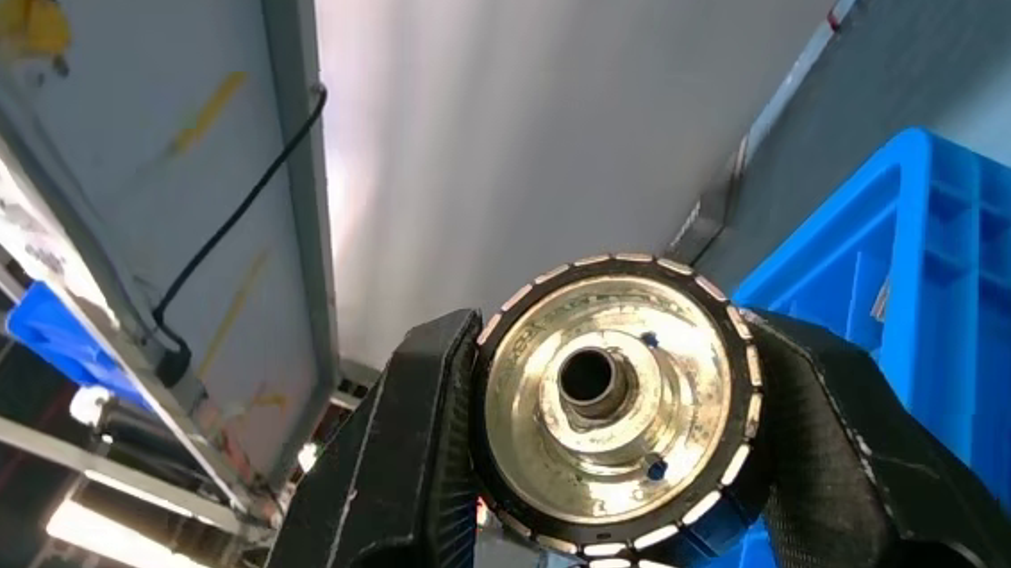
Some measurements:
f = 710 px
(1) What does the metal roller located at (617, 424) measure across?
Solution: Roughly 35 mm.
